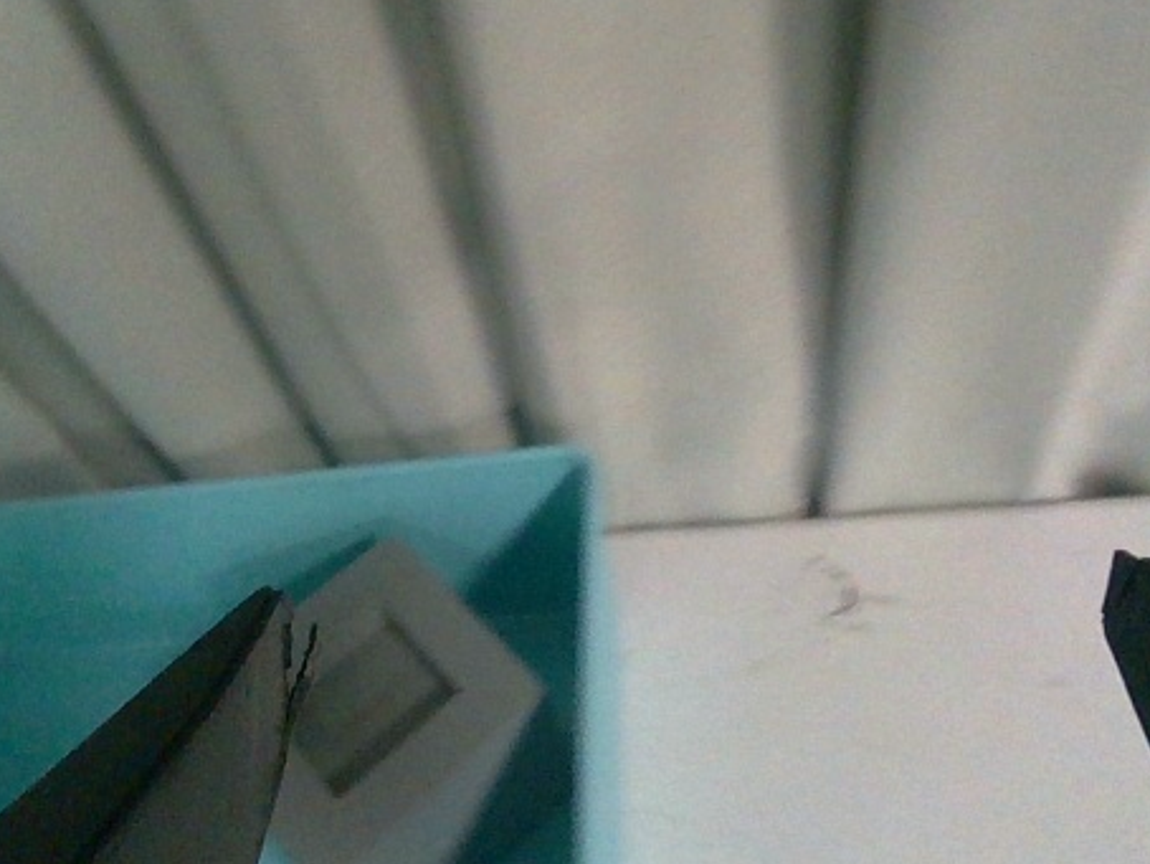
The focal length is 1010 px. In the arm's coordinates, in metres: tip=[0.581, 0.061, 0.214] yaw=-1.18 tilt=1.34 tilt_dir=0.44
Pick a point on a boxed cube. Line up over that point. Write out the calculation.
Boxed cube: at (404, 766)
Going straight down, the gripper lands: below the image
Gap right in the image ≈ -0.103 m
Gap up in the image ≈ 0.086 m
Image right, in the arm's axes = (cos(yaw), sin(yaw)) = (cos(-1.18), sin(-1.18)) = (0.381, -0.925)
Image up, in the arm's axes = (-sin(yaw), cos(yaw)) = (0.925, 0.381)
Move = gap right × image right + gap up × image up = -0.103 × (0.381, -0.925) + 0.086 × (0.925, 0.381) = (0.040, 0.128) m
Goal = tip + move = (0.581, 0.061) + (0.040, 0.128) = (0.621, 0.189) m
Distance to move = √(0.040² + 0.128²) = 0.134 m
Lined up to begin with (within 0.02 m)? 0.134 ≥ 0.02, so no
